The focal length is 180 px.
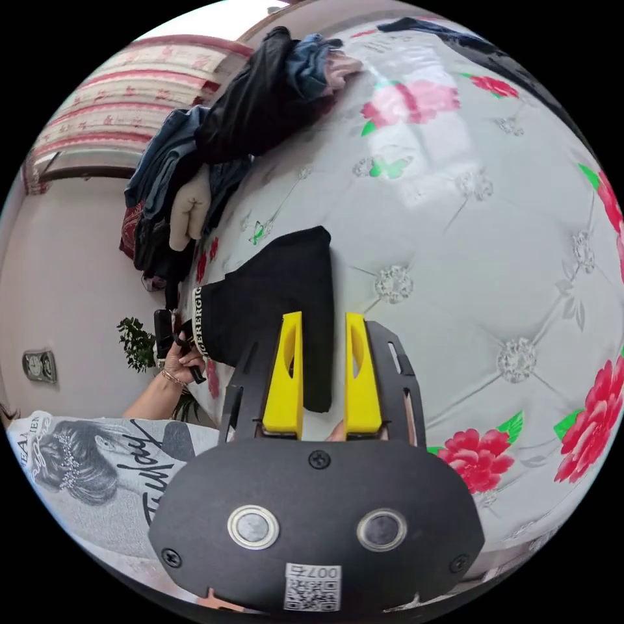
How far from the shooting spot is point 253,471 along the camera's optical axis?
4.1 centimetres

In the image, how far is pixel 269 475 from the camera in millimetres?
40

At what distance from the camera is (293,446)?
4.7 centimetres

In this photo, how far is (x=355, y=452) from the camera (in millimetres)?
46

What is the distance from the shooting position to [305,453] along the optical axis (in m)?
0.05

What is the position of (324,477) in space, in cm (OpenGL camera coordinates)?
(0.3, -4.5, -4.0)

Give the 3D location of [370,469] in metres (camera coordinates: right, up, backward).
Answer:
(0.017, -0.044, -0.041)

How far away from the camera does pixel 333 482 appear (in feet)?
0.13

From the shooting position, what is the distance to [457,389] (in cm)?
9.9

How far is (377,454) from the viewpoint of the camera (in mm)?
44

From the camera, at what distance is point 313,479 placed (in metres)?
0.04

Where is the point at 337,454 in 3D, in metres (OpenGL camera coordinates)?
(0.008, -0.041, -0.045)
